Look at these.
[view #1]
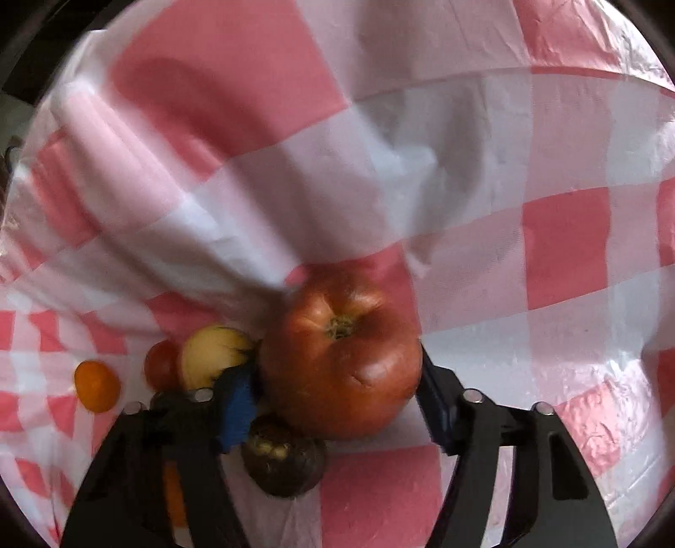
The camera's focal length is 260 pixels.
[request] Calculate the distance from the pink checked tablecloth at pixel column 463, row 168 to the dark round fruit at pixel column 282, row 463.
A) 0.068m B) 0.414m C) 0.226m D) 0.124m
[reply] D
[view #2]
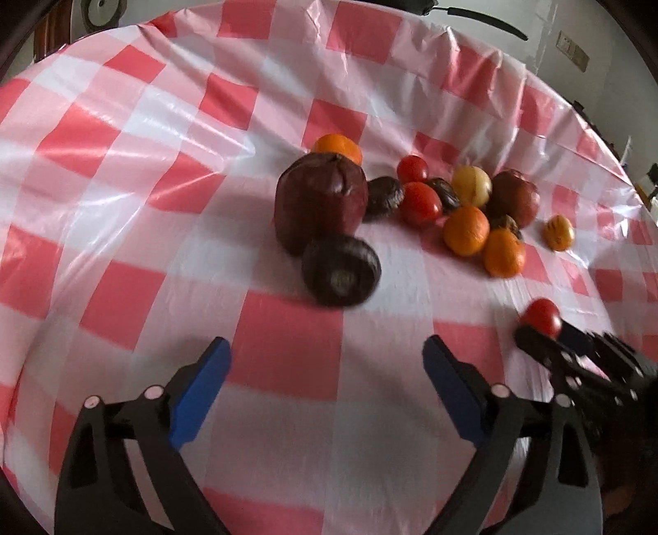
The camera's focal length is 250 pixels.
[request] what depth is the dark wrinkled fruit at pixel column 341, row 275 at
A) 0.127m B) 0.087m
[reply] A
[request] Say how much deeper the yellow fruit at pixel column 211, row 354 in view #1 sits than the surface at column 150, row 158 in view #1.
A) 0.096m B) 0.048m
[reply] B
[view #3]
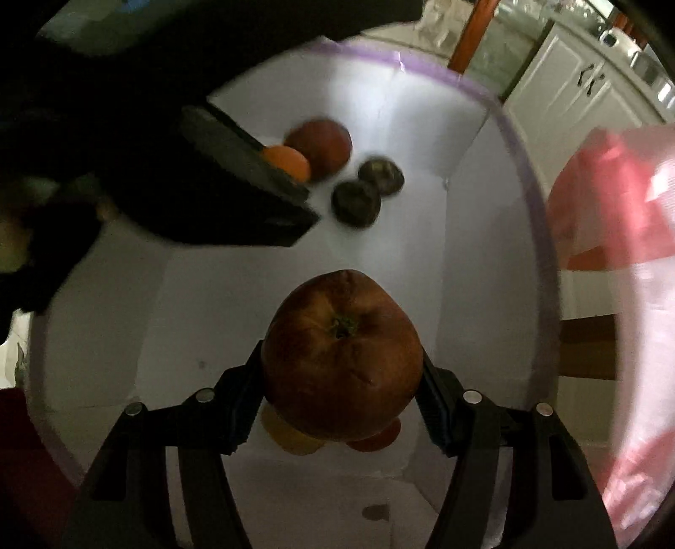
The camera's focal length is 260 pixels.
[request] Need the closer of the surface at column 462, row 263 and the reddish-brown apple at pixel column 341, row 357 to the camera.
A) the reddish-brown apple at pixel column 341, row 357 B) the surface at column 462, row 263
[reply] A
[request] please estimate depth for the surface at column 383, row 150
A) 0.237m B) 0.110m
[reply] A
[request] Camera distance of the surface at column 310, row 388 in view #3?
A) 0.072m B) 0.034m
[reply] A
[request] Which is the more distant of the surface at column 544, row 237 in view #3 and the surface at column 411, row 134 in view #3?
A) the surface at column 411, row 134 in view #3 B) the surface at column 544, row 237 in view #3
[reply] A
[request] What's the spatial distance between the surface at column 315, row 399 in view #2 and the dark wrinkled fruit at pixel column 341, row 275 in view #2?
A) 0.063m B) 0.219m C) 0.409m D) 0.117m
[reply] A
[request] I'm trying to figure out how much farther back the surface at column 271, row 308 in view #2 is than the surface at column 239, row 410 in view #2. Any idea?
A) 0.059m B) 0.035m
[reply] B
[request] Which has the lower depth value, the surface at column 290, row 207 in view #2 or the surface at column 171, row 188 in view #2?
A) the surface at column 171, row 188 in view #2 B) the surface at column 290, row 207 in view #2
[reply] B
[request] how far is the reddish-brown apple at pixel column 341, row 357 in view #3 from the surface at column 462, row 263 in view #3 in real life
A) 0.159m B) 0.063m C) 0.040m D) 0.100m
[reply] A
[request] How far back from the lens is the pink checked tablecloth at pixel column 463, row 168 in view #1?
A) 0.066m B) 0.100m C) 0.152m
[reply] A
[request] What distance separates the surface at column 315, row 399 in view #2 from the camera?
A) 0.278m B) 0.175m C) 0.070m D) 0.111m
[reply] D
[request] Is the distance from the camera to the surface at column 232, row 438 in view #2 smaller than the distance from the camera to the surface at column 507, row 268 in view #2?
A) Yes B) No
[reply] A
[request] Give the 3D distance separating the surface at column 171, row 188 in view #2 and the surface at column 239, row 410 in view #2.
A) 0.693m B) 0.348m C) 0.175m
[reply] C
